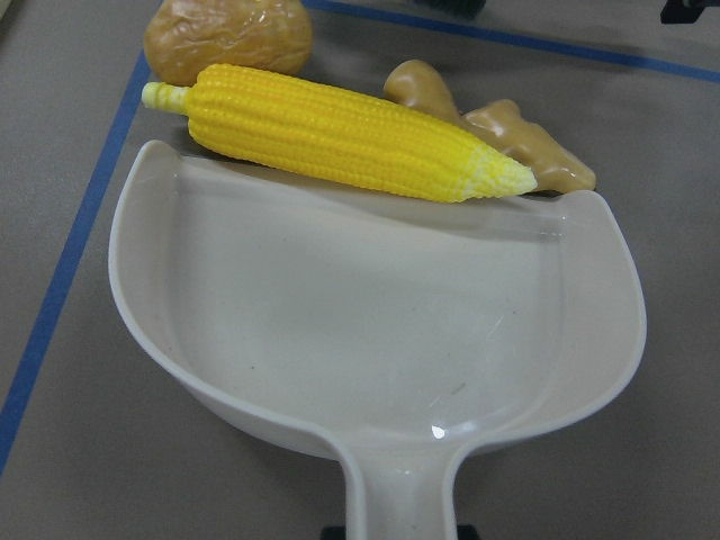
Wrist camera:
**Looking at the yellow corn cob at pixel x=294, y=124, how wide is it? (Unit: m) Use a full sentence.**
From the image, the width of the yellow corn cob at pixel x=294, y=124 is estimated at 0.045 metres.

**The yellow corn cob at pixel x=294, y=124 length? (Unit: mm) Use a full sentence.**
The actual length of the yellow corn cob at pixel x=294, y=124 is close to 206 millimetres.

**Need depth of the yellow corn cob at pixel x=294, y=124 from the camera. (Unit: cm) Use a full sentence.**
The yellow corn cob at pixel x=294, y=124 sits 25.8 centimetres from the camera.

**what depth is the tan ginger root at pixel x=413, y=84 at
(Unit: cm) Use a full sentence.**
The tan ginger root at pixel x=413, y=84 lies at roughly 28.7 centimetres from the camera.

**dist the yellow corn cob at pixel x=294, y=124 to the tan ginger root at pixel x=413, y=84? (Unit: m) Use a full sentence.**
The segment joining the yellow corn cob at pixel x=294, y=124 and the tan ginger root at pixel x=413, y=84 has a length of 0.074 metres.

